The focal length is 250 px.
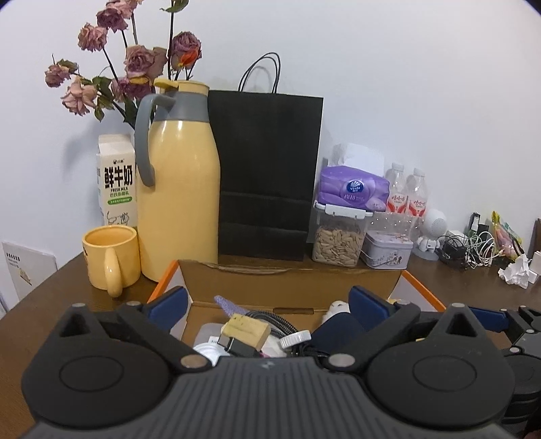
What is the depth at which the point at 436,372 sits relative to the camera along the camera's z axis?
46 mm

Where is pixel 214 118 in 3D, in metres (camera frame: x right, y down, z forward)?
(-0.104, -0.206, 0.446)

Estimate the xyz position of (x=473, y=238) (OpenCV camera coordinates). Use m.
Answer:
(0.603, 0.039, 0.561)

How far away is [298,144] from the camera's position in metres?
0.447

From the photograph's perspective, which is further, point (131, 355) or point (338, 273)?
point (338, 273)

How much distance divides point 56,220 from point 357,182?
0.869 meters

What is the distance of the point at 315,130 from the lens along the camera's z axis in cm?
43.4

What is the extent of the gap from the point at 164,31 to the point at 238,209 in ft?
1.650

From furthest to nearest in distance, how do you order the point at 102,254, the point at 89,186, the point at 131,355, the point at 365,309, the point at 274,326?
the point at 89,186
the point at 102,254
the point at 274,326
the point at 365,309
the point at 131,355

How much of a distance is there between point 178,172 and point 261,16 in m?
0.461

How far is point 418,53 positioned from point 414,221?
0.459m

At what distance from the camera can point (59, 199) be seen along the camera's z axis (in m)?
0.586

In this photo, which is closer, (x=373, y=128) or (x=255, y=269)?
(x=255, y=269)

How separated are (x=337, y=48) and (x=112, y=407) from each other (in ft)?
2.197

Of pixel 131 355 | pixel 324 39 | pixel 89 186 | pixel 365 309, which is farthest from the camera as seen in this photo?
pixel 89 186

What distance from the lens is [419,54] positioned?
18.37 inches

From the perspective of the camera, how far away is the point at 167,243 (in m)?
0.351

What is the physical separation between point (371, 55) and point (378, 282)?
52.9 cm

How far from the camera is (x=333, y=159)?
20.50 inches

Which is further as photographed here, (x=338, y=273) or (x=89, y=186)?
(x=89, y=186)

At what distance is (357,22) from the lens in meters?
0.448

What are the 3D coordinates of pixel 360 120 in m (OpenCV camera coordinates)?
(0.218, -0.250, 0.533)

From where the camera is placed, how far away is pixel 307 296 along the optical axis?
13.24 inches
